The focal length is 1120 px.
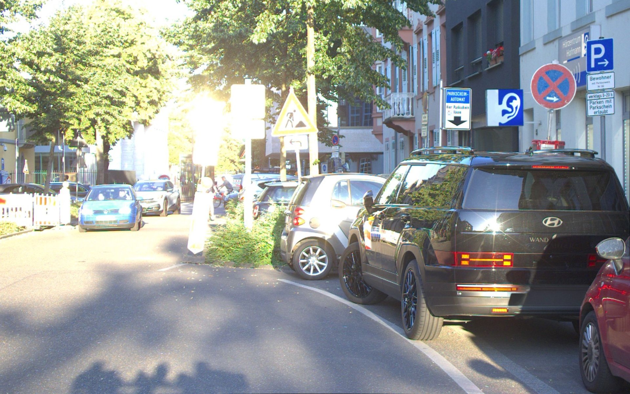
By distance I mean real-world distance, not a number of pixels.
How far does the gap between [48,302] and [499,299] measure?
20.5 ft

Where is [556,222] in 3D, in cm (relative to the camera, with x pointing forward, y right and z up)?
(932, 202, -25)

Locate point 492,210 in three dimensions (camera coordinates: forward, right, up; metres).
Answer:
(9.26, 1.47, -0.14)

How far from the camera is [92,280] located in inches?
626

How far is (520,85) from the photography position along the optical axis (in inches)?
1050

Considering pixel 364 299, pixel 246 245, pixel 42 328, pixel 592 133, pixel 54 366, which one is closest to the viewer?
pixel 54 366

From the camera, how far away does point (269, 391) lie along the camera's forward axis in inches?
309

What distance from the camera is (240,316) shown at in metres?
11.9

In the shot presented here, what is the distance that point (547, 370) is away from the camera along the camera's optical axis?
897 centimetres

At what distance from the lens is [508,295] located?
9.31 m

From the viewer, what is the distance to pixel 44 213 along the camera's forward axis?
35509 mm

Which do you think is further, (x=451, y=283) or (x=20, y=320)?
(x=20, y=320)

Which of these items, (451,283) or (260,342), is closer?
(451,283)

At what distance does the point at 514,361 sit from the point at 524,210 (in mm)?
1247

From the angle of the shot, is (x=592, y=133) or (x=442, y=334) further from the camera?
(x=592, y=133)

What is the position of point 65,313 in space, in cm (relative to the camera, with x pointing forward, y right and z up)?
(1225, -269, -130)

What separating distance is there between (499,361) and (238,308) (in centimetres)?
413

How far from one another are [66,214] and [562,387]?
2981cm

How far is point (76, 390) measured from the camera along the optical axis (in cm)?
789

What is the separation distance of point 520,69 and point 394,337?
17.3 m

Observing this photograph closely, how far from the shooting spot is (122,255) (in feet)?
71.2

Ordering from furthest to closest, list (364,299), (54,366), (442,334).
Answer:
1. (364,299)
2. (442,334)
3. (54,366)

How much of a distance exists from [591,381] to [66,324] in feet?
18.2
